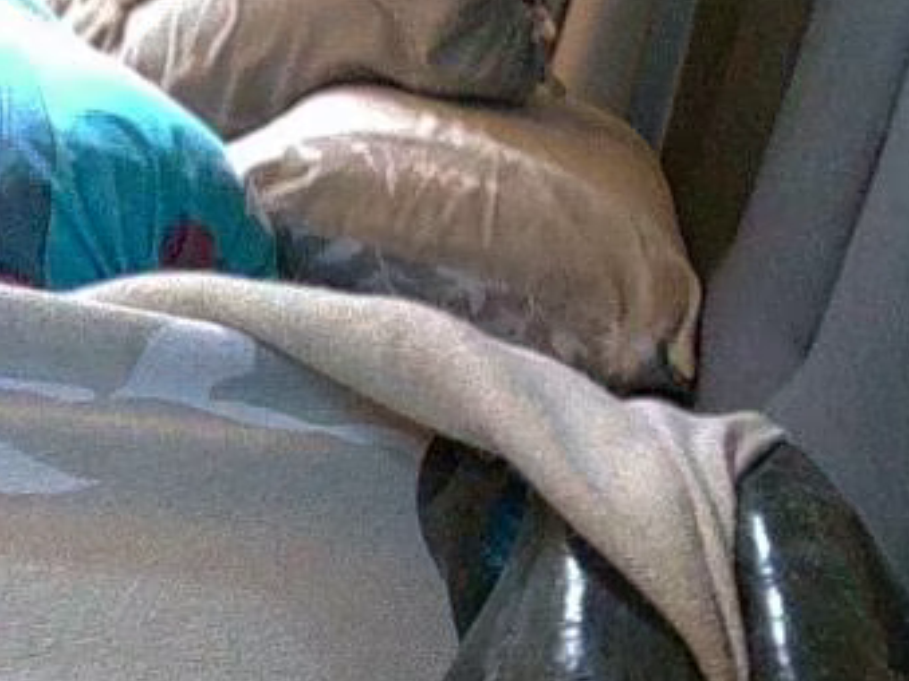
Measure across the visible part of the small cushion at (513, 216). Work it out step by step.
Physical size ≈ 34.8 cm
Edge pixels: (262, 131), (696, 278)
Size in pixels = √((696 − 262)² + (278 − 131)²) = 458 px
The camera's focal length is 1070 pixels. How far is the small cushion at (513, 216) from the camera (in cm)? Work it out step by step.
Distance = focal length × physical size / size in pixels = 1070 × 34.8 / 458 = 81.3 cm
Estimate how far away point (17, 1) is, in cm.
79.3
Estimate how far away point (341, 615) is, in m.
0.105
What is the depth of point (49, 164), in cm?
56.9
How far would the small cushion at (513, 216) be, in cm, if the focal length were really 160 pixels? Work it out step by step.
Distance = focal length × physical size / size in pixels = 160 × 34.8 / 458 = 12.2 cm
